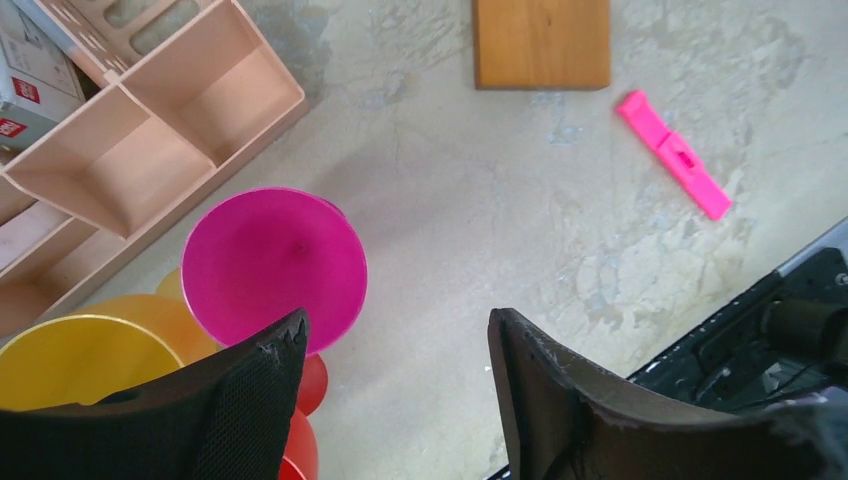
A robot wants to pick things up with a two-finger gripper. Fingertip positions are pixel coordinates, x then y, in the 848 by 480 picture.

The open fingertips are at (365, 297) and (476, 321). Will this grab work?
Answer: No

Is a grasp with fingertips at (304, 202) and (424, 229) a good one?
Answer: No

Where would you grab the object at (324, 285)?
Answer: [[290, 318], [293, 178]]

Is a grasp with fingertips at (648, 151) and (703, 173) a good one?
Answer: No

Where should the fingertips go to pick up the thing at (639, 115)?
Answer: [[656, 175], [690, 143]]

